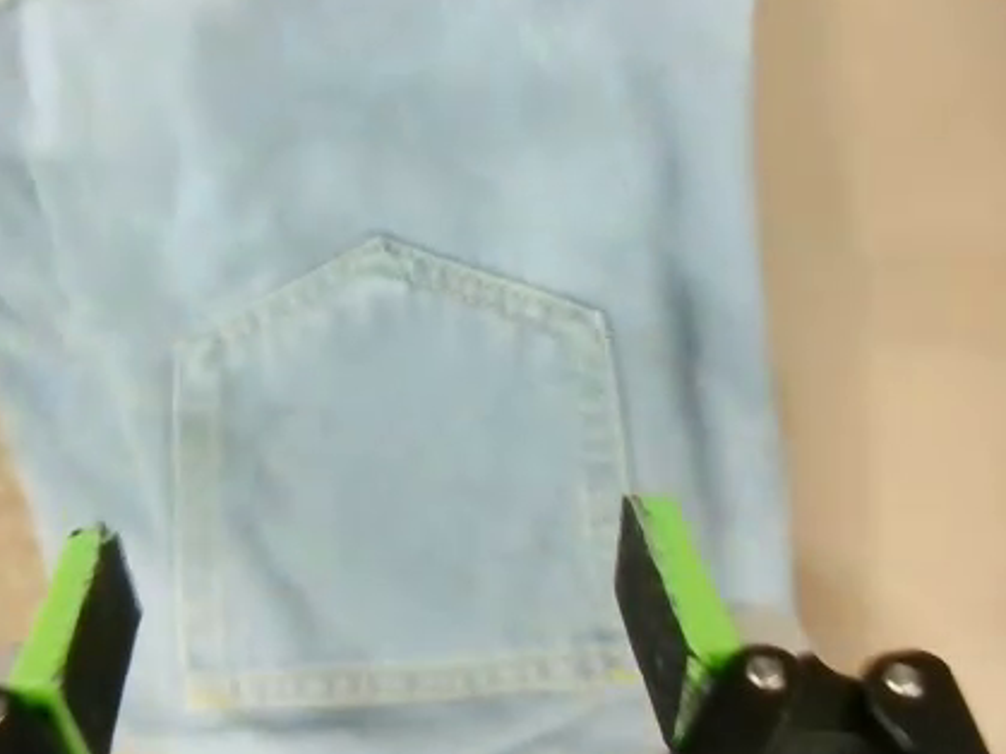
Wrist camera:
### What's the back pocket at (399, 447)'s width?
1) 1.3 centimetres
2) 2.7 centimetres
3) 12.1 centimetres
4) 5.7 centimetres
3

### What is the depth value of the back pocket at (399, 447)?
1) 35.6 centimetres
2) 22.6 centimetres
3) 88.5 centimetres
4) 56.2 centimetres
2

